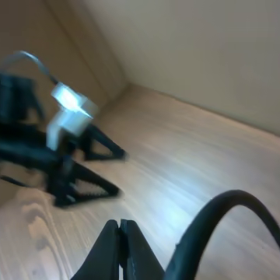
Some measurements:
measured depth of the surface at (168,201): 64 cm
the surface at (275,43) distance from lens: 45 cm
the surface at (198,114) depth estimate: 79 cm
the surface at (227,102) behind the surface at (250,183) (depth): 10 cm
